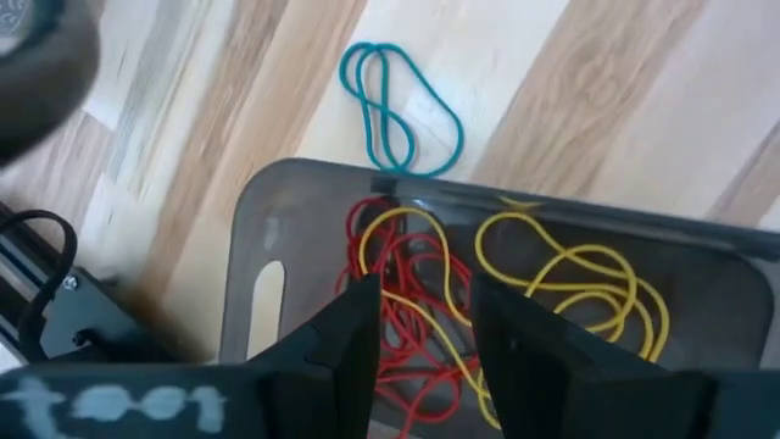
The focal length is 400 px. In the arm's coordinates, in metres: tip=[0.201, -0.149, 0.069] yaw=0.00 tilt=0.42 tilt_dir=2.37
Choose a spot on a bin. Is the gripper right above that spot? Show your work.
Bin: pixel (263, 264)
Going straight down, the gripper lands at: (467, 253)
Gap right in the picture ≈ -0.117 m
Gap up in the picture ≈ -0.011 m
Picture right, in the arm's axes = (cos(yaw), sin(yaw)) = (cos(0.00), sin(0.00)) = (1.000, 0.000)
Picture up, in the arm's axes = (-sin(yaw), cos(yaw)) = (0.000, 1.000)
Move = gap right * picture right + gap up * picture up = -0.117 * (1.000, 0.000) + (-0.011) * (0.000, 1.000) = (-0.117, -0.011) m
New position = tip + move = (0.201, -0.149) + (-0.117, -0.011) = (0.084, -0.160) m
Distance to move = sqrt((-0.117)^2 + (-0.011)^2) = 0.118 m
Lined up (within 0.02 m)? 0.118 >= 0.02, so no
